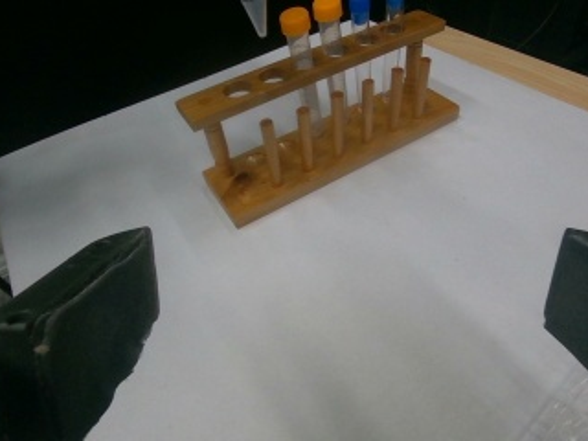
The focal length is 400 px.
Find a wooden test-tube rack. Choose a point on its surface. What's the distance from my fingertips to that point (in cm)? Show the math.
Where the fingertips would meet: at (341, 250), depth: about 11.2 cm
Wooden test-tube rack: at (260, 179), depth: about 33.2 cm
Forward = object depth - fingertip depth = 33.2 - 11.2 = 22.0 cm
Right of the fingertips: about -5.0 cm
Down from the fingertips: about -4.3 cm
Straight-line distance = sqrt(forward^2 + right^2 + down^2) = sqrt(22.0^2 + (-5.0)^2 + (-4.3)^2) = 23.0 cm
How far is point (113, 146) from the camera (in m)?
0.412
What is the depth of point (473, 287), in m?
0.263
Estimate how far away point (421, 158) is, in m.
0.353
